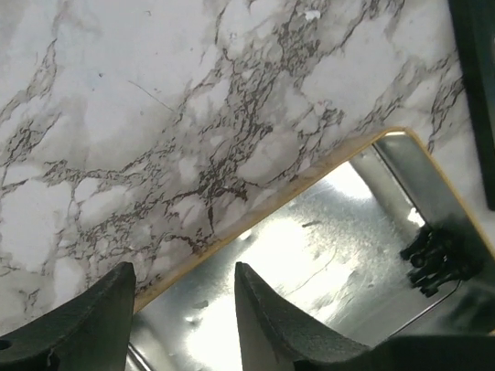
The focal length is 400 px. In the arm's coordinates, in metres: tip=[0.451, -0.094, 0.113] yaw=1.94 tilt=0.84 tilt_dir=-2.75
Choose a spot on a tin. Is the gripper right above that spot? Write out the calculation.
Tin: pixel (310, 249)
Spot straight below the gripper: (193, 249)
Offset right in the image ≈ 0.071 m
Offset up in the image ≈ -0.001 m
Image right, in the arm's axes = (cos(yaw), sin(yaw)) = (cos(1.94), sin(1.94)) = (-0.361, 0.933)
Image up, in the arm's axes = (-sin(yaw), cos(yaw)) = (-0.933, -0.361)
Move = offset right * image right + offset up * image up = 0.071 * (-0.361, 0.933) + (-0.001) * (-0.933, -0.361) = (-0.025, 0.067) m
Goal = tip + move = (0.451, -0.094) + (-0.025, 0.067) = (0.426, -0.027) m
Distance to move = sqrt((-0.025)^2 + 0.067^2) = 0.072 m
Lined up (within 0.02 m)? 0.072 >= 0.02, so no
